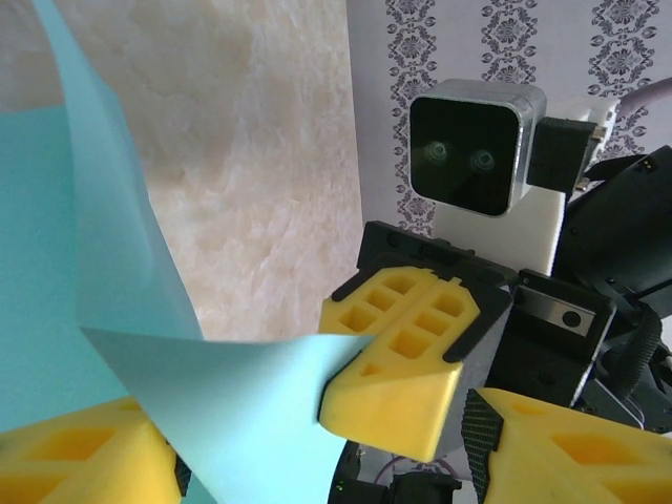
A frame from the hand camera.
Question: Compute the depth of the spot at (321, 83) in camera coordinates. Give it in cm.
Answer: In camera coordinates, the spot at (321, 83) has a depth of 46.6 centimetres.

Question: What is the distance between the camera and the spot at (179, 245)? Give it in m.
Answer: The range from the camera to the spot at (179, 245) is 0.250 metres.

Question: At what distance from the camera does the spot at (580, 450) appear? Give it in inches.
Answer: Measured from the camera, the spot at (580, 450) is 2.8 inches away.

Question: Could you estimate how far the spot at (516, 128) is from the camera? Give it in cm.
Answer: The distance from the camera to the spot at (516, 128) is 13.3 centimetres.

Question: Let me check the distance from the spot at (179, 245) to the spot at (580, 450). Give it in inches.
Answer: Straight-line distance, the spot at (179, 245) to the spot at (580, 450): 8.9 inches.

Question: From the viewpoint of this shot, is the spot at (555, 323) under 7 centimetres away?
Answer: Nope

